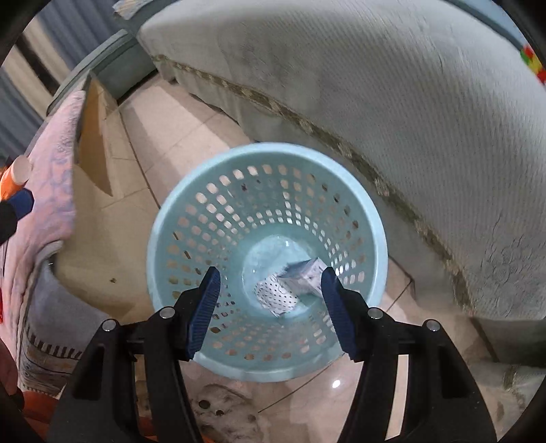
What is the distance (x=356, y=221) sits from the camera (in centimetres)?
24.2

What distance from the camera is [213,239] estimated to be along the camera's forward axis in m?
0.33

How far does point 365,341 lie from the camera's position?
62mm

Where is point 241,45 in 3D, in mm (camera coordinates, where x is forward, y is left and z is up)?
(260, 52, 299)

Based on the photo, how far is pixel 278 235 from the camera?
1.277 feet

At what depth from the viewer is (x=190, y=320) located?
0.07 metres

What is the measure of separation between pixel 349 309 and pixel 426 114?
19.3 cm

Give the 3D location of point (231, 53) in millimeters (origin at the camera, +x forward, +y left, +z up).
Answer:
(297, 76, 318)

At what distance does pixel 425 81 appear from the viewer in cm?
11.6

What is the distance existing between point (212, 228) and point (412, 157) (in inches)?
11.73

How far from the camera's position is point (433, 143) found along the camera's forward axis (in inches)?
6.23

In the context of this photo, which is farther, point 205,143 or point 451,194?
point 205,143

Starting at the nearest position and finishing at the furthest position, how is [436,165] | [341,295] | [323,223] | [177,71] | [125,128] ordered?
[341,295]
[436,165]
[323,223]
[177,71]
[125,128]

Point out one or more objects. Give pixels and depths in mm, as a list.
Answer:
- floor [177, 116]: 726 mm

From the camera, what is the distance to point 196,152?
0.62 meters

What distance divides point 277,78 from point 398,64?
20.9 centimetres

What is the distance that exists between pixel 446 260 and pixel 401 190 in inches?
5.52

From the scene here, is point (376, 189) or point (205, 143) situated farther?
point (205, 143)
